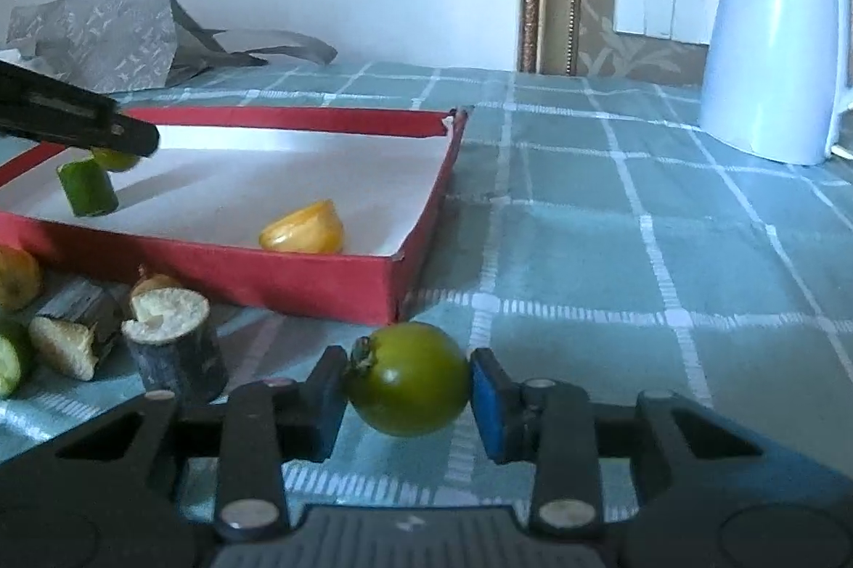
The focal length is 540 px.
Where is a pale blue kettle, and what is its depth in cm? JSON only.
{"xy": [777, 93], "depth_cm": 39.6}
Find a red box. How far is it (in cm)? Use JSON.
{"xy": [358, 289], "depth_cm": 21.6}
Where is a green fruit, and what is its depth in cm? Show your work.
Location: (406, 381)
Opposite edges: (393, 324), (421, 435)
Span in pixels = √((421 − 393)² + (435 − 324)²) = 114 px
Physical span ≈ 2.9 cm
Distance from the camera = focal length × physical span ÷ span in pixels = 540 × 2.9 ÷ 114 = 13.7 cm
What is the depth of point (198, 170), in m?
0.376
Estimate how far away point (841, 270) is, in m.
0.253
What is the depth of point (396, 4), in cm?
80.4
